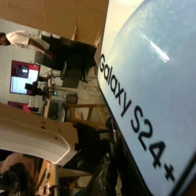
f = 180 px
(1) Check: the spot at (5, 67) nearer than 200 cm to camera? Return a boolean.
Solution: false
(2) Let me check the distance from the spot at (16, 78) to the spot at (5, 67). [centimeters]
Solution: About 97.3 cm, straight-line.
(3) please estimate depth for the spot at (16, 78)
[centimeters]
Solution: The camera is 261.3 cm from the spot at (16, 78).
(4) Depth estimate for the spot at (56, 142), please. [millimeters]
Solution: Its depth is about 316 mm.
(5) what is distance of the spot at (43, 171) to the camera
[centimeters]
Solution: Approximately 177.8 cm.
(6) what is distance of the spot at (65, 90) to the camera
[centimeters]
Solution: Around 267.1 cm.
